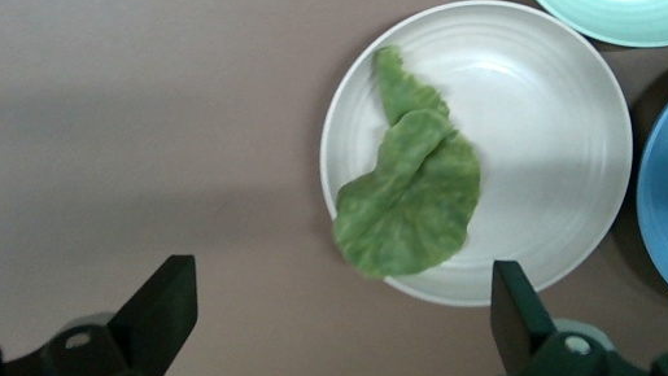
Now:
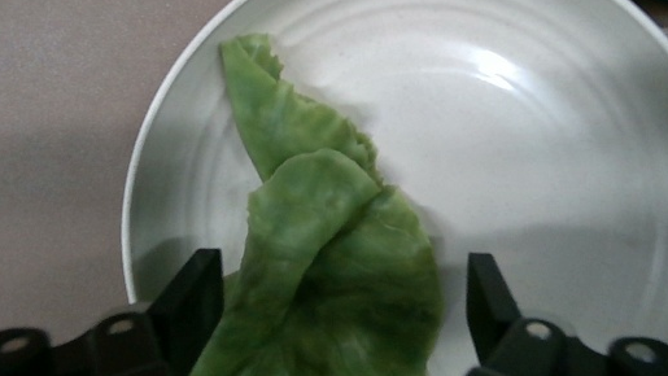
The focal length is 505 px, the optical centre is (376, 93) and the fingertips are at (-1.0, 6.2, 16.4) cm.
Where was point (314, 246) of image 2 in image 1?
[421, 158]
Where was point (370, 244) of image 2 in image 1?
[446, 159]
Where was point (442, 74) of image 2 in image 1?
[487, 70]
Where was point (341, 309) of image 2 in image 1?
[427, 193]
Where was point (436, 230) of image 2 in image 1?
[479, 153]
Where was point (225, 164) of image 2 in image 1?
[366, 113]
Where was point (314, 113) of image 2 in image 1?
[424, 90]
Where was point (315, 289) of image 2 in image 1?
[416, 182]
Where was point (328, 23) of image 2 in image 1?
[429, 40]
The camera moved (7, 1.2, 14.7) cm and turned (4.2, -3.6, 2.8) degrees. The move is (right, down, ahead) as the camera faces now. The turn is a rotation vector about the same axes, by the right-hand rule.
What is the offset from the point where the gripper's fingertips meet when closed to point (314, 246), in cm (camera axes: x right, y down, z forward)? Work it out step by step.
Match in image 1: (421, 158)
Lens distortion: small
Corrected for the turn = (421, 158) rotated by (-4.2, 3.6, -2.8) degrees = (458, 194)
Shift in x = 458 − 314 = 144 px
Pixels from centre = 458 − 376 = 82 px
Depth = (focal length × move right − pixels from centre × move ahead) ÷ shift = (505 × 7 − 82 × 14.7) ÷ 144 = (3535 − 1205.4) ÷ 144 = 2329.6 ÷ 144 = 16.2 cm
Right of the camera = (x − centre x) × depth ÷ focal length = (314 − 376) × 16.2 ÷ 505 = -2.0 cm
Down from the camera = (y − centre y) × depth ÷ focal length = (246 − 93) × 16.2 ÷ 505 = 4.9 cm
From the fingertips = (right, down, depth) − fingertips = (-2.0, 4.9, 16.2) − (-1.0, 6.2, 16.4) = (-1.0, -1.3, -0.2) cm
Between the fingers? maybe
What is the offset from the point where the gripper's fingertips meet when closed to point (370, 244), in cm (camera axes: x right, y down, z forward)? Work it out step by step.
Match in image 1: (446, 159)
Lens distortion: small
Corrected for the turn = (446, 159) rotated by (-4.2, 3.6, -2.8) degrees = (484, 194)
Shift in x = 484 − 370 = 114 px
Pixels from centre = 484 − 376 = 108 px
Depth = (focal length × move right − pixels from centre × move ahead) ÷ shift = (505 × 7 − 108 × 14.7) ÷ 114 = (3535 − 1587.6) ÷ 114 = 1947.4 ÷ 114 = 17.1 cm
Right of the camera = (x − centre x) × depth ÷ focal length = (370 − 376) × 17.1 ÷ 505 = -0.2 cm
Down from the camera = (y − centre y) × depth ÷ focal length = (244 − 93) × 17.1 ÷ 505 = 5.1 cm
From the fingertips = (right, down, depth) − fingertips = (-0.2, 5.1, 17.1) − (-1.0, 6.2, 16.4) = (0.8, -1.1, 0.7) cm
Between the fingers? maybe
